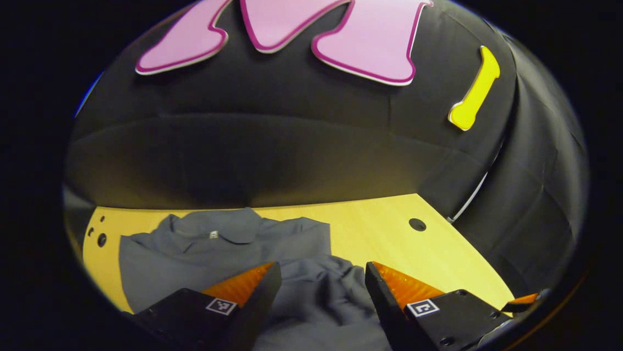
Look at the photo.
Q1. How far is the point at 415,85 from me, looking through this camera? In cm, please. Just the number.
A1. 20.2

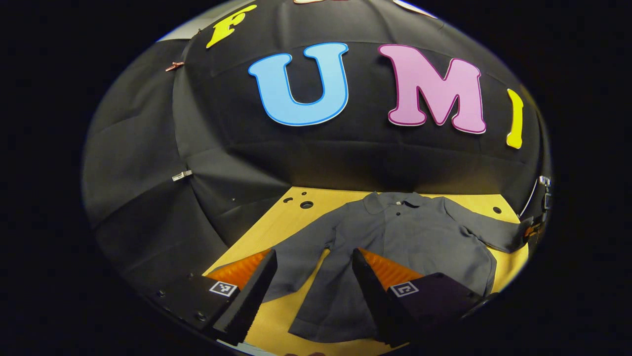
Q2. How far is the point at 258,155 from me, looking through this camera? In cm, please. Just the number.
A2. 63.5

